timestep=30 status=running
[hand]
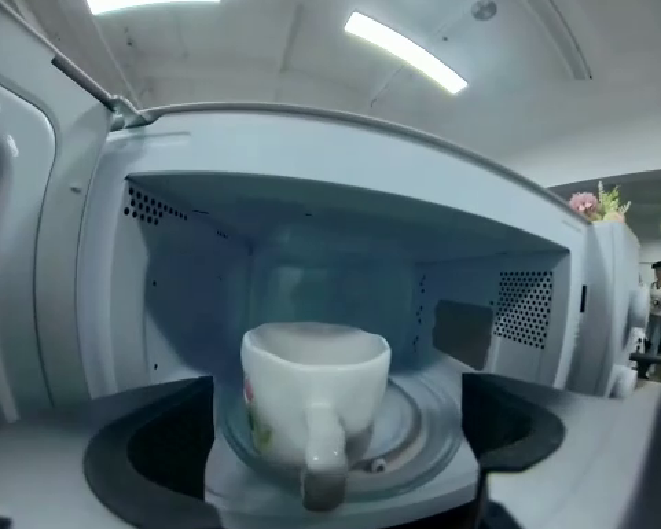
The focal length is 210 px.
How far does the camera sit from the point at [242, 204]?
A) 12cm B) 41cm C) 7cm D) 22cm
A) 12cm
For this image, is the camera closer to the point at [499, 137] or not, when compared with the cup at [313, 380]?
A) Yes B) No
B) No
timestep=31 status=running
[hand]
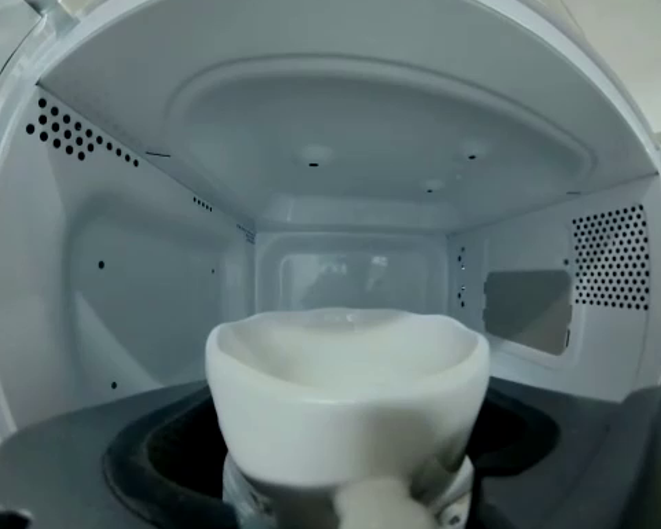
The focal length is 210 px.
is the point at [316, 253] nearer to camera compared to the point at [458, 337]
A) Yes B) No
B) No
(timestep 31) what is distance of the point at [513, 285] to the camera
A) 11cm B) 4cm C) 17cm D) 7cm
C) 17cm
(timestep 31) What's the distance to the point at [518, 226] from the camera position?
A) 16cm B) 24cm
A) 16cm
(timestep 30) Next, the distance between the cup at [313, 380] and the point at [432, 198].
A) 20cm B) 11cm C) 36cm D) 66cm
B) 11cm
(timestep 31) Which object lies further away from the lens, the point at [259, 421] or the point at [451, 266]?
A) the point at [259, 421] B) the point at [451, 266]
B) the point at [451, 266]
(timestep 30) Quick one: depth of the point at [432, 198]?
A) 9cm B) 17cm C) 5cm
A) 9cm
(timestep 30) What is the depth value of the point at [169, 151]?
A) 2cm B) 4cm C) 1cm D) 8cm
D) 8cm
